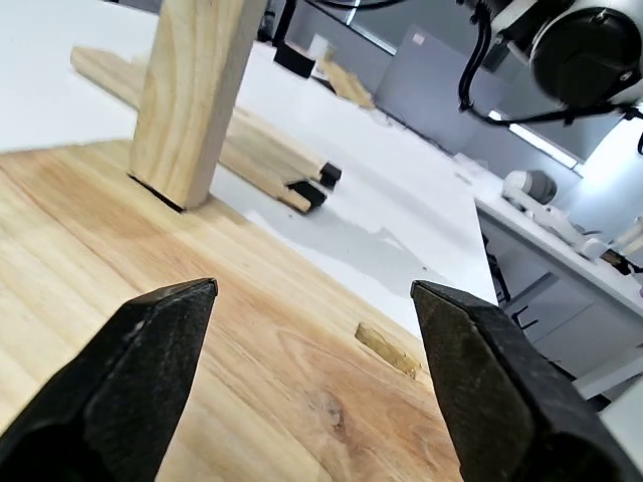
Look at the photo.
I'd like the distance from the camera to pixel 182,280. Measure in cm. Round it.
about 16 centimeters
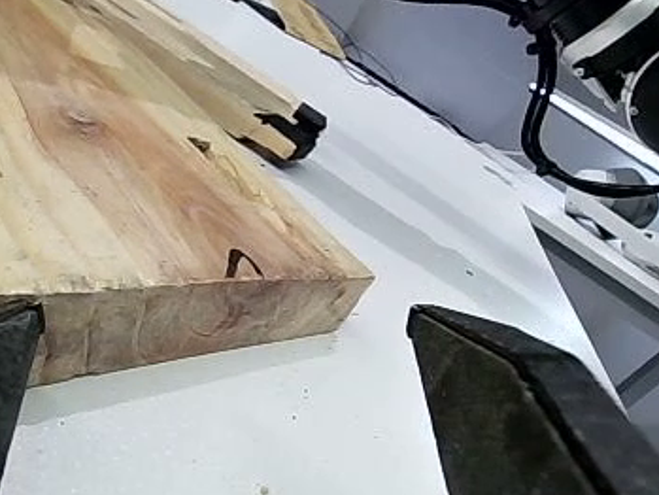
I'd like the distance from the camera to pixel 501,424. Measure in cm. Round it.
about 7 centimeters
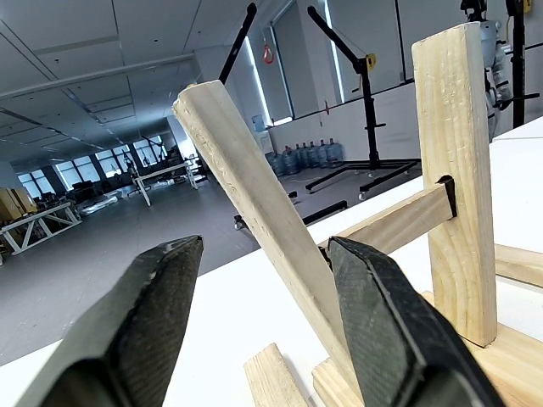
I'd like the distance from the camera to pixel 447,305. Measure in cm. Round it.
about 20 centimeters
